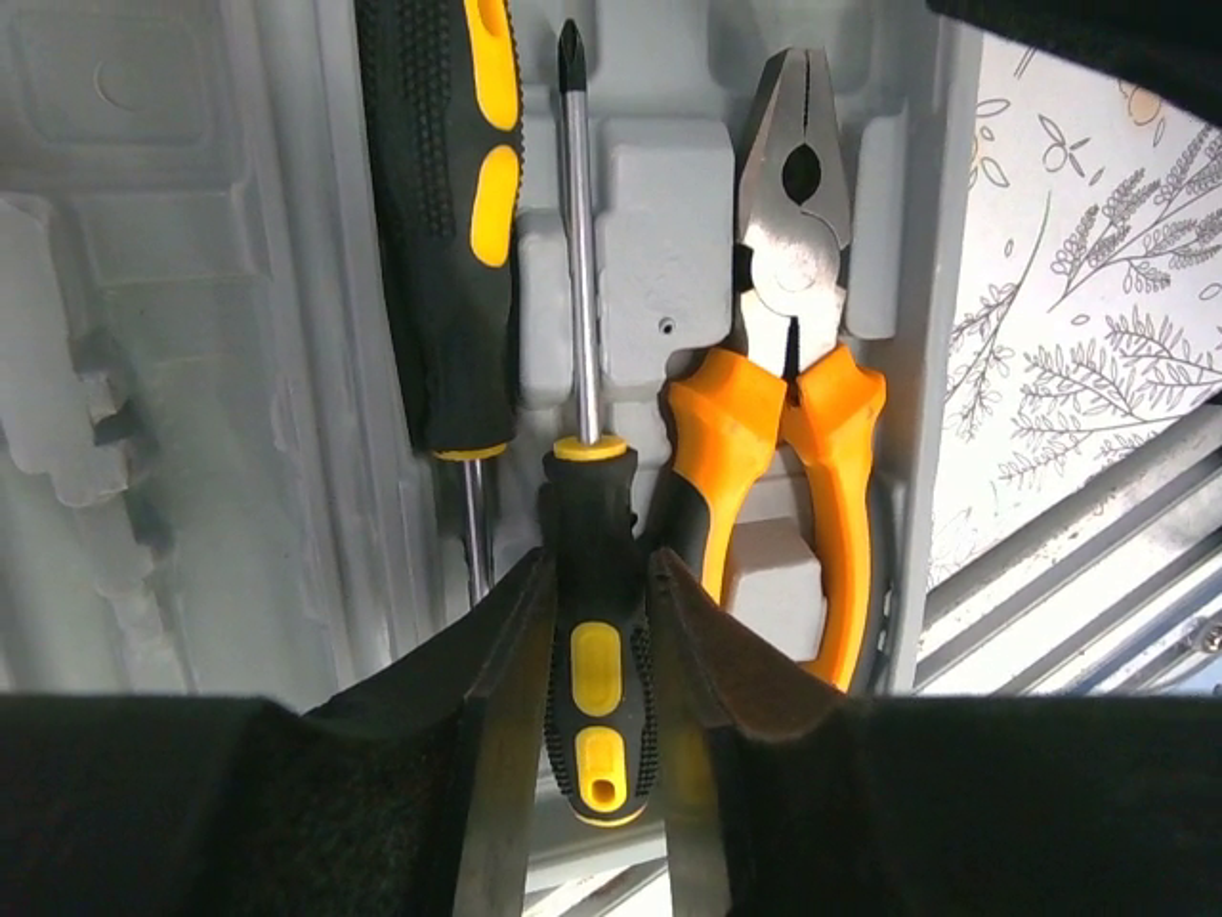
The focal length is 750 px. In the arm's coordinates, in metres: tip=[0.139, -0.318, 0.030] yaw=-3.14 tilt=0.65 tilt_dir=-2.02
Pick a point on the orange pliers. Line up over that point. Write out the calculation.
Orange pliers: at (783, 381)
Where the gripper would land: (596, 560)
Error right in the picture ≈ 0.039 m
Error up in the picture ≈ 0.034 m
Picture right, in the arm's axes = (cos(yaw), sin(yaw)) = (cos(-3.14), sin(-3.14)) = (-1.000, -0.002)
Picture up, in the arm's axes = (-sin(yaw), cos(yaw)) = (0.002, -1.000)
Move = error right × picture right + error up × picture up = 0.039 × (-1.000, -0.002) + 0.034 × (0.002, -1.000) = (-0.039, -0.034) m
New position = tip + move = (0.139, -0.318) + (-0.039, -0.034) = (0.100, -0.352) m
Length of the move = √((-0.039)² + (-0.034)²) = 0.052 m
Lined up before moving (within 0.02 m)? 0.052 ≥ 0.02, so no
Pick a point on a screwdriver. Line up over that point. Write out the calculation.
Screwdriver: at (440, 58)
Where the gripper would land: (596, 560)
Error right in the picture ≈ -0.027 m
Error up in the picture ≈ 0.087 m
Picture right, in the arm's axes = (cos(yaw), sin(yaw)) = (cos(-3.14), sin(-3.14)) = (-1.000, -0.002)
Picture up, in the arm's axes = (-sin(yaw), cos(yaw)) = (0.002, -1.000)
Move = error right × picture right + error up × picture up = -0.027 × (-1.000, -0.002) + 0.087 × (0.002, -1.000) = (0.027, -0.087) m
New position = tip + move = (0.139, -0.318) + (0.027, -0.087) = (0.166, -0.405) m
Length of the move = √(0.027² + (-0.087)²) = 0.091 m
Lined up before moving (within 0.02 m)? 0.091 ≥ 0.02, so no
